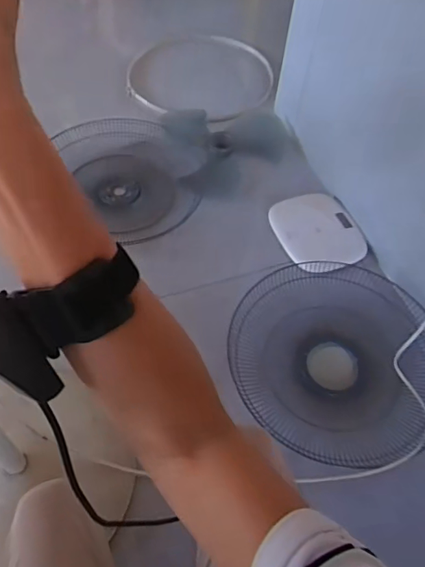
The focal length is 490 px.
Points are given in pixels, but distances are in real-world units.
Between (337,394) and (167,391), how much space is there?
0.76 m

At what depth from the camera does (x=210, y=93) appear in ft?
6.41

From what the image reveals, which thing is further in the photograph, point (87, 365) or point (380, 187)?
point (380, 187)

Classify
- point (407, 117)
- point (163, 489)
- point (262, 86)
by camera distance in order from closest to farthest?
point (163, 489)
point (407, 117)
point (262, 86)

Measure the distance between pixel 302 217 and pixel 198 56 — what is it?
3.358 ft

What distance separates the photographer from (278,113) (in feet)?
5.05

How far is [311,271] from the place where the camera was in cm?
111.2

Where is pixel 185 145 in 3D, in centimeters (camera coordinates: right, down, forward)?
(-7.4, -37.8, 138.6)

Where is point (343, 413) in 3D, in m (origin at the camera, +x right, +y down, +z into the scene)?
(0.254, 0.252, 0.945)

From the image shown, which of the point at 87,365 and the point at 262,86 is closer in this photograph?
the point at 87,365

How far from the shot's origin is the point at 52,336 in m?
0.26

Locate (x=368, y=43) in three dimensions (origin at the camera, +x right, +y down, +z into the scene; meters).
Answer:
(0.351, -0.539, 1.155)

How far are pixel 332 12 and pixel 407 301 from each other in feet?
2.29

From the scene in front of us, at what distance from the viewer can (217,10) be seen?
2156mm

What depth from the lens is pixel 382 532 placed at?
2.964 ft

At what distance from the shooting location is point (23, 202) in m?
0.23

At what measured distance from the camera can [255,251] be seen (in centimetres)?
121.6

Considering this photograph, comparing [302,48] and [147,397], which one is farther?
[302,48]

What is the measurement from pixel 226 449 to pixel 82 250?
0.455 feet

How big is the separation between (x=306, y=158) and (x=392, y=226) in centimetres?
39.1

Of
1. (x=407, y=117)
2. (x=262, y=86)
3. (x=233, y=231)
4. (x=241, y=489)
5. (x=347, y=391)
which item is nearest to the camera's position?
(x=241, y=489)

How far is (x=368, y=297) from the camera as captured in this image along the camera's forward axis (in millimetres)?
1102

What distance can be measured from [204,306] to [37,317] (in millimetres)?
730
